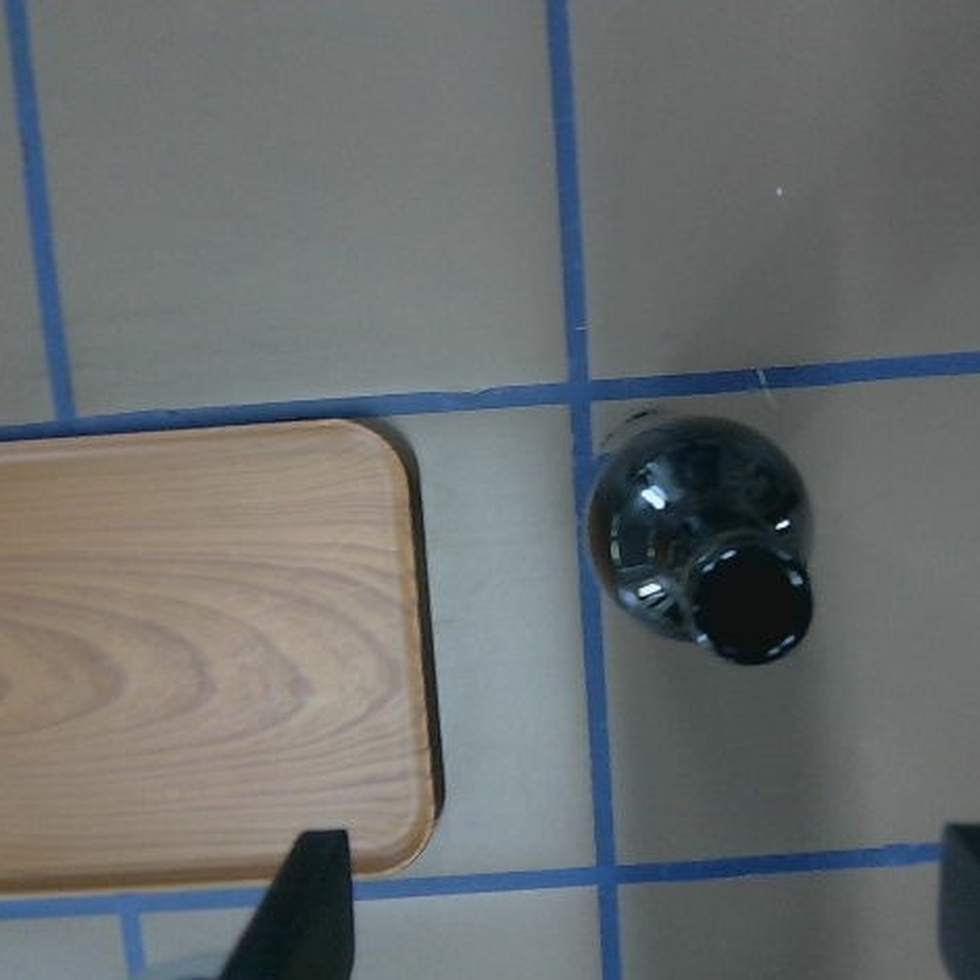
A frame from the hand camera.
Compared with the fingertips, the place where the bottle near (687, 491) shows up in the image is higher.
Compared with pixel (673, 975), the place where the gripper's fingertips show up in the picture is higher.
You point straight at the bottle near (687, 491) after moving 24 millimeters right and 48 millimeters up.
